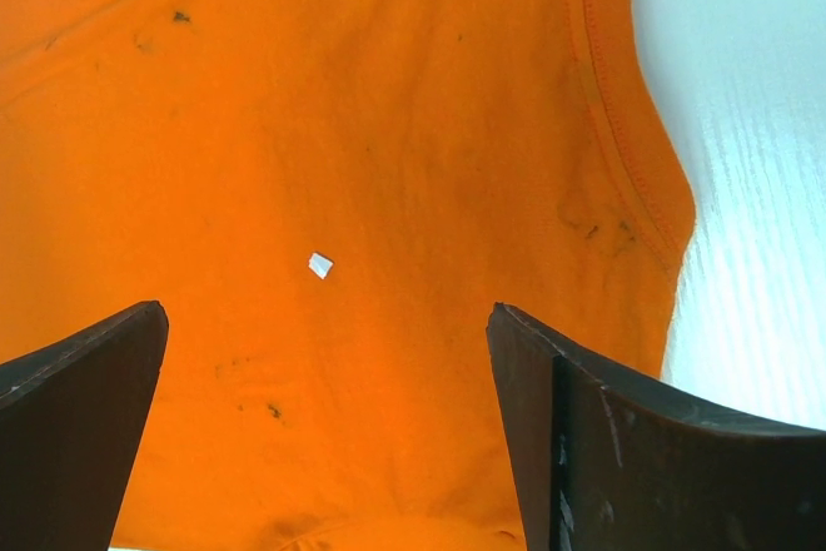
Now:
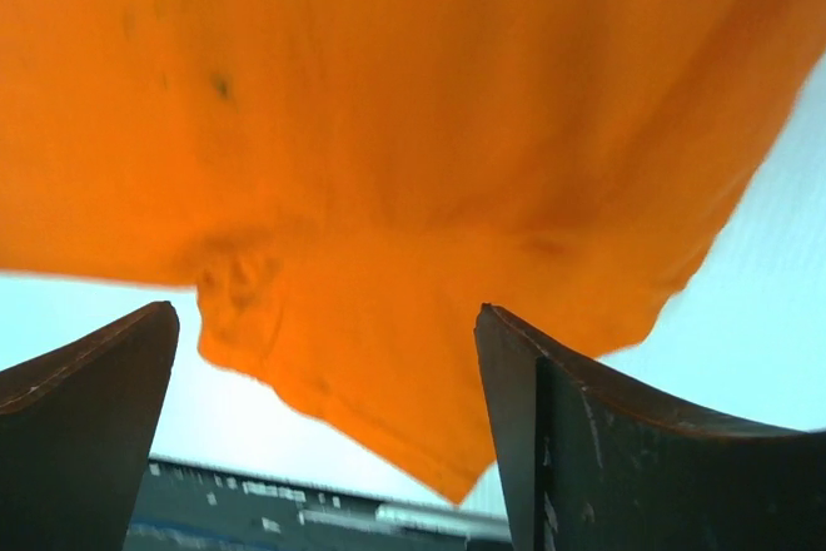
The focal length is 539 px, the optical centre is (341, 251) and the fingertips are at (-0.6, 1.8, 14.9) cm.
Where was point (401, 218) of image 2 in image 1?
[408, 510]
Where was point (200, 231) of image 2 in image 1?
[271, 517]
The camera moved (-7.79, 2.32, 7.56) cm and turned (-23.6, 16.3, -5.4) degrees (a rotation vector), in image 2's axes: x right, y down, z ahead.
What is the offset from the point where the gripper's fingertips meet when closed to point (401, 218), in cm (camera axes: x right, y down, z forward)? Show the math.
Same point in image 1: (408, 510)
Lens distortion: small
Corrected for the turn = (408, 510) rotated by (23.6, -16.3, 5.4) degrees = (240, 268)
Shift in x = 240 - 401 = -161 px
Pixels from centre = 240 - 341 = -101 px
Depth = (focal length * move right - pixels from centre * move ahead) / shift = (539 * (-7.79) - (-101) * 7.56) / (-161) = (-4198.81 - (-763.56)) / (-161) = -3435.25 / (-161) = 21.3 cm
Right of the camera = (x - centre x) * depth / focal length = (401 - 341) * 21.3 / 539 = 2.4 cm
Down from the camera = (y - centre y) * depth / focal length = (218 - 251) * 21.3 / 539 = -1.3 cm
Offset = (right, down, depth) - fingertips = (2.4, -1.3, 21.3) - (-0.6, 1.8, 14.9) = (3.0, -3.1, 6.4) cm
If I closed now, would that point be between the fingertips? no
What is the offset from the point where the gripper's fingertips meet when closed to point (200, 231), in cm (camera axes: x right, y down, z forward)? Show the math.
Same point in image 1: (271, 517)
Lens distortion: small
Corrected for the turn = (271, 517) rotated by (23.6, -16.3, 5.4) degrees = (105, 271)
Shift in x = 105 - 200 = -95 px
Pixels from centre = 105 - 341 = -236 px
Depth = (focal length * move right - pixels from centre * move ahead) / shift = (539 * (-7.79) - (-236) * 7.56) / (-95) = (-4198.81 - (-1784.16)) / (-95) = -2414.65 / (-95) = 25.4 cm
Right of the camera = (x - centre x) * depth / focal length = (200 - 341) * 25.4 / 539 = -6.6 cm
Down from the camera = (y - centre y) * depth / focal length = (231 - 251) * 25.4 / 539 = -0.9 cm
Offset = (right, down, depth) - fingertips = (-6.6, -0.9, 25.4) - (-0.6, 1.8, 14.9) = (-6.0, -2.7, 10.5) cm
If I closed now, would that point be between the fingertips? no
